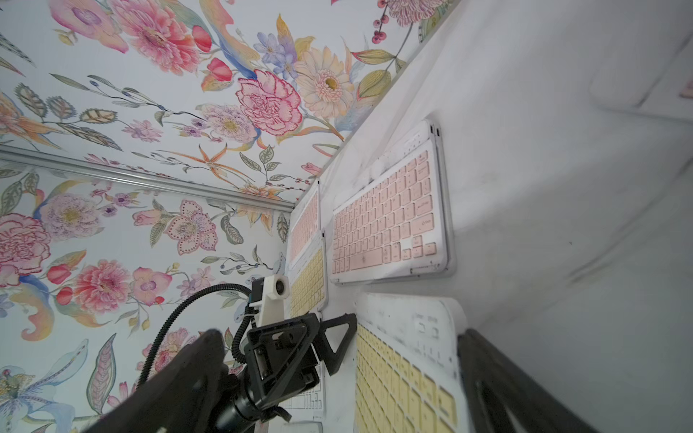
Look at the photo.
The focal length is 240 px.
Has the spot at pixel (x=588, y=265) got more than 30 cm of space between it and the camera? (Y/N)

N

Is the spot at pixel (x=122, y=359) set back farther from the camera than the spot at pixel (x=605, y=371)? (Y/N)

Y

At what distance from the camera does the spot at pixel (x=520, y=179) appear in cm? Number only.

17.1

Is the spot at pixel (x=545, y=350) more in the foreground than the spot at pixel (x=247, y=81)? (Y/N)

Y

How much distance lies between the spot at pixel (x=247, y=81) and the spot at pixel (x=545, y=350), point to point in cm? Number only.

49.1

